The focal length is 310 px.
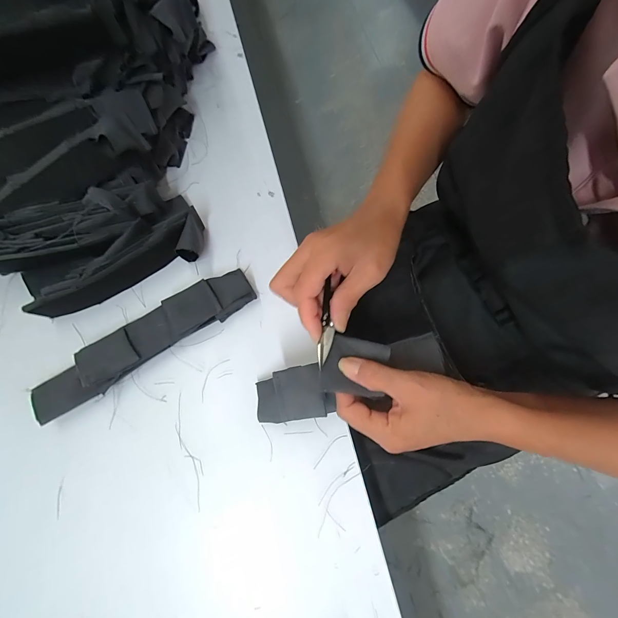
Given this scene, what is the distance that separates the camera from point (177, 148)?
42.8 cm

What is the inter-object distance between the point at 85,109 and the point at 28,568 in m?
0.46

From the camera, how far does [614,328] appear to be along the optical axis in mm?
172

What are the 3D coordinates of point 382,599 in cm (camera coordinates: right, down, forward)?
(6.7, 26.3, 27.9)

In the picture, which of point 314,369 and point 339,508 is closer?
point 314,369

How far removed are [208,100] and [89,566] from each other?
58.3 cm

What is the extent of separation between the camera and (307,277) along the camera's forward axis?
22.3cm

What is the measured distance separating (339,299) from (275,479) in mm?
197

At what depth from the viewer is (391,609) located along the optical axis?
0.903ft

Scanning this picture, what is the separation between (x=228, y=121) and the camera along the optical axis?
1.504 ft

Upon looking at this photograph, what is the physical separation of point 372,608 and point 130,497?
0.25 m

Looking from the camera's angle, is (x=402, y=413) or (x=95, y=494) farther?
(x=95, y=494)

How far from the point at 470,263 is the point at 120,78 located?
0.43 m

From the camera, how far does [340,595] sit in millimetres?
278

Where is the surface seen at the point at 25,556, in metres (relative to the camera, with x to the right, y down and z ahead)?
(-0.255, 0.223, 0.277)

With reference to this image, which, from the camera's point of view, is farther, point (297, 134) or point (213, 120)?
point (297, 134)

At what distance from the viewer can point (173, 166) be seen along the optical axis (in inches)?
16.49

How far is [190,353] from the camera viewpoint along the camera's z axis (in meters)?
0.33

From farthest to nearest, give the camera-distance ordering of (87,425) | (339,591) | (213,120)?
(213,120) > (87,425) > (339,591)

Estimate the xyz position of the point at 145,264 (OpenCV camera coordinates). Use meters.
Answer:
(-0.186, -0.051, 0.350)

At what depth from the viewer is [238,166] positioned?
1.406 ft

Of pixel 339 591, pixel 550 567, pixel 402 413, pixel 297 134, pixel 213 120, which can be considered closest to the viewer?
pixel 402 413

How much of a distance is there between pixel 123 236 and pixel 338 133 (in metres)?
1.41
